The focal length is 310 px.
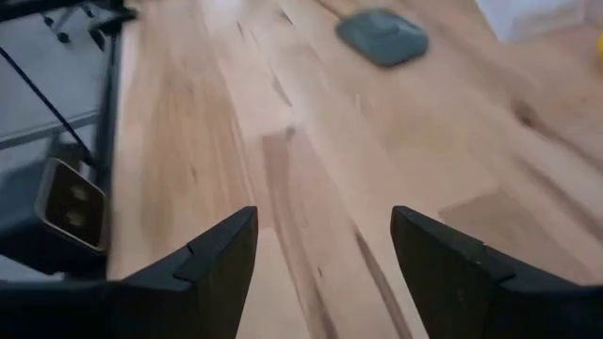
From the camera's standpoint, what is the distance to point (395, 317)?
13.9 centimetres

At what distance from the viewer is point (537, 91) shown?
0.716ft

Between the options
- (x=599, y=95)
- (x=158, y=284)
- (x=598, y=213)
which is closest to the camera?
(x=158, y=284)

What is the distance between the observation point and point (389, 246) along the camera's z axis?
16.1 cm

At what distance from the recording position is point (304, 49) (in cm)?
29.2

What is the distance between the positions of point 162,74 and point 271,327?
0.254 m

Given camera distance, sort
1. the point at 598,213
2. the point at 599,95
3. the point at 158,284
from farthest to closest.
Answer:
the point at 599,95, the point at 598,213, the point at 158,284

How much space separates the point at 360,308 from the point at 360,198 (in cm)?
6.2

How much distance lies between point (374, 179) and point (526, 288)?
0.135m

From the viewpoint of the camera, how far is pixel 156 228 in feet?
0.608

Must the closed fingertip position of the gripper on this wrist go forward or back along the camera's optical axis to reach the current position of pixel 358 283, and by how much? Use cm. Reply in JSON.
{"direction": "forward", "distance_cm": 4.2}

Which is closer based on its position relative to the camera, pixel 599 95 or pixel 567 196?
pixel 567 196

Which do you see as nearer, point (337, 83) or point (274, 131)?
point (274, 131)

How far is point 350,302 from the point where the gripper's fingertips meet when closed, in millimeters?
60

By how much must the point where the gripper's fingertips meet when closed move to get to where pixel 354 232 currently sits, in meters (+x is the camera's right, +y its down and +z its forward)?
(0.019, 0.017, 0.059)

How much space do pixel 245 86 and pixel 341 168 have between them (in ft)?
0.408

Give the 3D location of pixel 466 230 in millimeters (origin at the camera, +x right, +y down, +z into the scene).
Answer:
(88, 33, 161)

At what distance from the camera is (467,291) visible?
6.7 cm

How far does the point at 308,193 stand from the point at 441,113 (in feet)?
0.373

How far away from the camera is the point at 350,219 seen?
173 mm

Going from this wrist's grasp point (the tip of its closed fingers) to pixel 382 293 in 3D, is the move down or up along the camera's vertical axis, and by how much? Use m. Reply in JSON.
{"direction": "down", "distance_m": 0.042}

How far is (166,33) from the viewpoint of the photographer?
34.9 centimetres

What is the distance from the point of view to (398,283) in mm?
149

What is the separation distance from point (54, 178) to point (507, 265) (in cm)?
19.3

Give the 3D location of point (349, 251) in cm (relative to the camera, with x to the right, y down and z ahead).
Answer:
(2.6, 4.4, 16.2)

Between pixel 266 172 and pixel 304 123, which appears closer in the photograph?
pixel 266 172

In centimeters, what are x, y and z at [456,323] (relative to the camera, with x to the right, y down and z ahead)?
(3.7, 3.6, 7.1)
